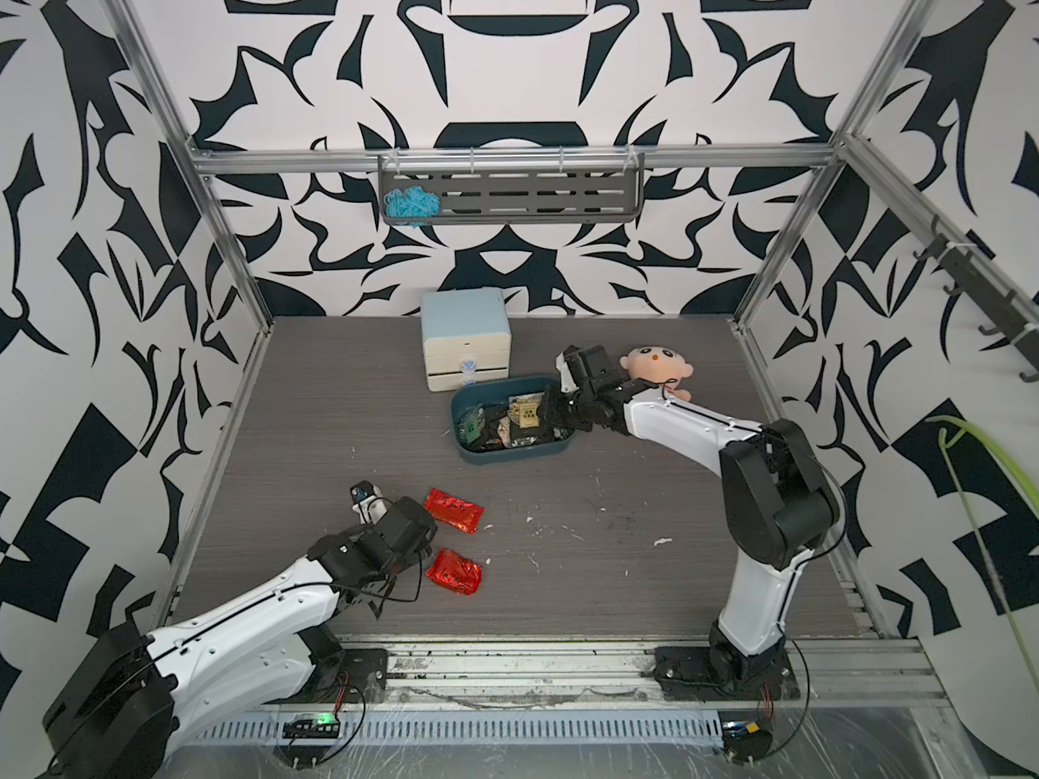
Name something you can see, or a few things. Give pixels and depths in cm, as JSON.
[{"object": "green hose", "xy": [946, 437], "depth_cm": 71.9}, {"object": "blue white drawer box", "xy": [468, 335], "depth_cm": 98.4}, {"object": "black right connector box", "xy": [745, 742], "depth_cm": 72.5}, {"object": "green led circuit board", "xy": [326, 725], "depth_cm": 74.0}, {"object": "blue crocheted cloth", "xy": [414, 204], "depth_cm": 92.5}]
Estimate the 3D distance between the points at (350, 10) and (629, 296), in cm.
80.9
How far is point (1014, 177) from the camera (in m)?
0.638
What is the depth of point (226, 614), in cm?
48.9
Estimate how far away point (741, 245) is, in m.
1.115
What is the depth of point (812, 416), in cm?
102.1
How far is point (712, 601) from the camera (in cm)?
82.9
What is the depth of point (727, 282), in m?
1.186
